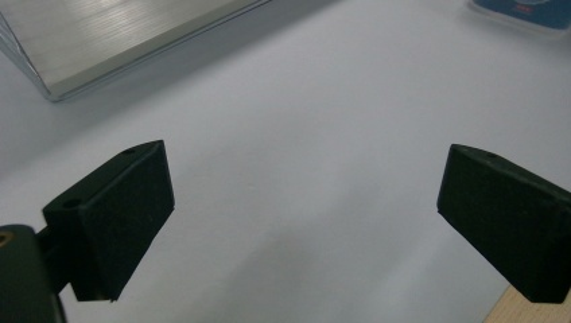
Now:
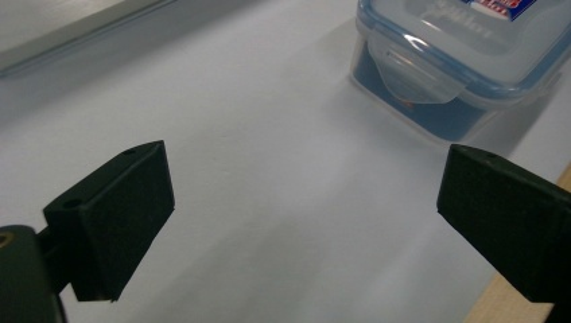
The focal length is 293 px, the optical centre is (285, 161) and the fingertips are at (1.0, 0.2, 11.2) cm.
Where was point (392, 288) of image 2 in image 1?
[399, 297]
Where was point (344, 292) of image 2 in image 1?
[352, 300]
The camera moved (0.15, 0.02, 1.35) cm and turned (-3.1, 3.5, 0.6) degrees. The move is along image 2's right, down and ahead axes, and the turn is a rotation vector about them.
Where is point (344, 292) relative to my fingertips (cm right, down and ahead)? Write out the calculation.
Match in image 1: (352, 300)
Lens distortion: small
Corrected for the turn = (352, 300) rotated by (3.1, -3.5, -0.6) degrees = (333, 279)
Parallax in y = 279 − 292 = -13 px
Pixels from centre = 279 − 161 = 118 px
Depth = (focal length × move down − pixels from centre × move ahead) / parallax = (293 × 0.02 − 118 × 1.35) / (-13) = (5.86 − 159.3) / (-13) = -153.44 / (-13) = 11.8 cm
Right of the camera = (x − centre x) × depth / focal length = (344 − 285) × 11.8 / 293 = 2.4 cm
Down from the camera = (y − centre y) × depth / focal length = (292 − 161) × 11.8 / 293 = 5.3 cm
From the fingertips = (right, down, depth) − fingertips = (2.4, 5.3, 11.8) − (1.0, 0.2, 11.2) = (1.4, 5.1, 0.6) cm
Would closing now pinch that exact spot? no
